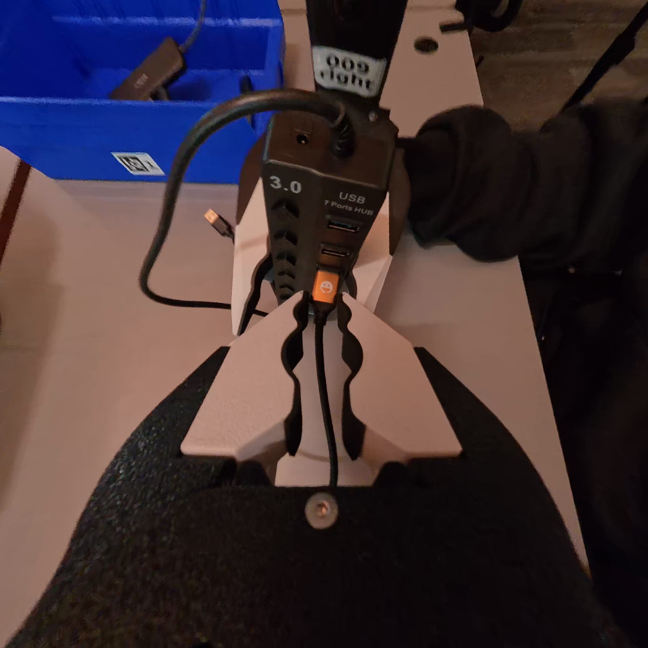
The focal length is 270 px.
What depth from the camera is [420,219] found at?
0.27 meters

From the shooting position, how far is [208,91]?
36.9cm

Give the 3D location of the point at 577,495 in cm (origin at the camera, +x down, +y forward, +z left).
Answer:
(16.1, 25.5, -23.9)

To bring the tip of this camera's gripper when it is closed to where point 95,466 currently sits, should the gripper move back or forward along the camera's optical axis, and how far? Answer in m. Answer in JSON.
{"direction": "forward", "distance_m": 0.099}

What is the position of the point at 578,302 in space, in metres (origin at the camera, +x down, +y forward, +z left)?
(-0.025, 0.312, -0.292)

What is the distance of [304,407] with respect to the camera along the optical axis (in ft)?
0.86

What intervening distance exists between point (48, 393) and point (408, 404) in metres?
0.36

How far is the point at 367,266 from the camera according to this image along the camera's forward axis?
155 mm

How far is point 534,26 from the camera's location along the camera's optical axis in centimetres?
151.6

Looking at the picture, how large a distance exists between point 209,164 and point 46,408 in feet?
0.98

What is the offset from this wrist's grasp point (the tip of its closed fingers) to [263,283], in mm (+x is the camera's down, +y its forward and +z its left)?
(-30, 146, 66)

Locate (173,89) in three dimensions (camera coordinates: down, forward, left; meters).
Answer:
(-0.320, 0.371, 0.205)

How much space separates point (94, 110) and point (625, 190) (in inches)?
18.59

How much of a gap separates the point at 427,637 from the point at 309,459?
0.23 m

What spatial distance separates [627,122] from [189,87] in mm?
491

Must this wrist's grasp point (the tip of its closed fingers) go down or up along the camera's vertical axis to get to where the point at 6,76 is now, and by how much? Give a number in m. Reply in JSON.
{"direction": "up", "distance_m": 0.250}

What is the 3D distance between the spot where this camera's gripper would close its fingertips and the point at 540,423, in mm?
254

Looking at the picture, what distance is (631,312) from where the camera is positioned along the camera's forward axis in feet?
0.77

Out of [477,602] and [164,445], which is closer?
[477,602]

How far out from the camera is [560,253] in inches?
11.11

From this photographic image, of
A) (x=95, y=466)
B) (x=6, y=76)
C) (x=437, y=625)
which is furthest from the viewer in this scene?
(x=6, y=76)

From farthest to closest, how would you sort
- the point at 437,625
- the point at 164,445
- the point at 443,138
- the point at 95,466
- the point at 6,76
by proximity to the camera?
the point at 6,76 > the point at 95,466 > the point at 443,138 > the point at 164,445 > the point at 437,625

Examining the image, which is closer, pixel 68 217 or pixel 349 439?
pixel 349 439

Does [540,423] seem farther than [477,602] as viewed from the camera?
Yes

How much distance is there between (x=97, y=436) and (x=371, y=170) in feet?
1.07

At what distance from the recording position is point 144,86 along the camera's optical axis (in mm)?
324

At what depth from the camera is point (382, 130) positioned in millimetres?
169
